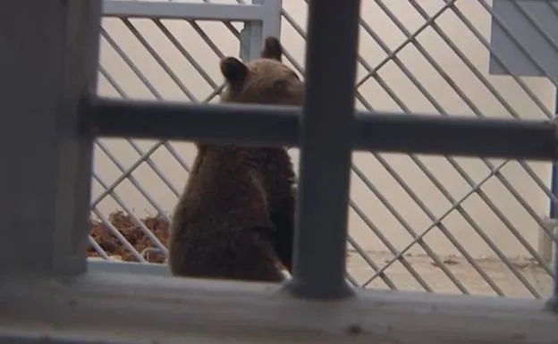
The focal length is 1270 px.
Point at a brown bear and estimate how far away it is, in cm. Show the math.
Location: (240, 188)
Endpoints: (220, 278), (272, 37)
Size in pixels = √((272 − 220)² + (278 − 37)²) = 247 px
Real size ≈ 88.0 cm
Distance from the camera = focal length × real size ÷ size in pixels = 1270 × 88.0 ÷ 247 = 452.5 cm
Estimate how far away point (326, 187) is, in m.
2.53
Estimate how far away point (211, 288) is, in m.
2.58
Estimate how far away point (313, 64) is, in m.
2.52
